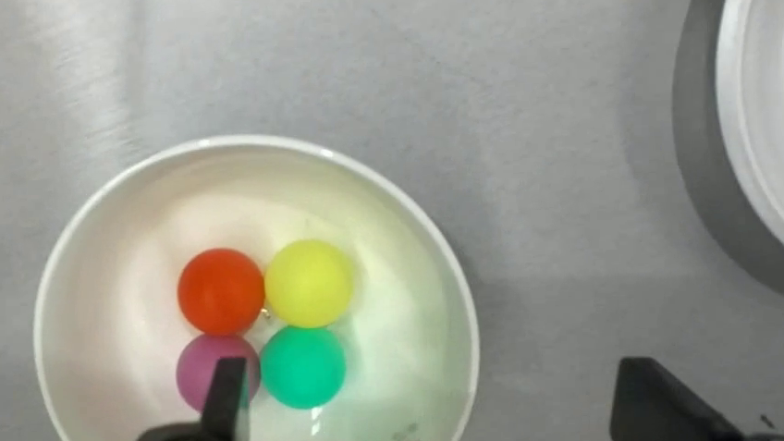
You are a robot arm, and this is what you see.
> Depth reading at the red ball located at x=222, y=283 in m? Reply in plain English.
That's 0.299 m.
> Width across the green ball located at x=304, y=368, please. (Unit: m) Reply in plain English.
Probably around 0.038 m.
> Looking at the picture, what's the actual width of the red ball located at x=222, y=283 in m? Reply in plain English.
It's about 0.038 m across.
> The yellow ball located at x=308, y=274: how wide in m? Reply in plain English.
Around 0.039 m, I'd say.
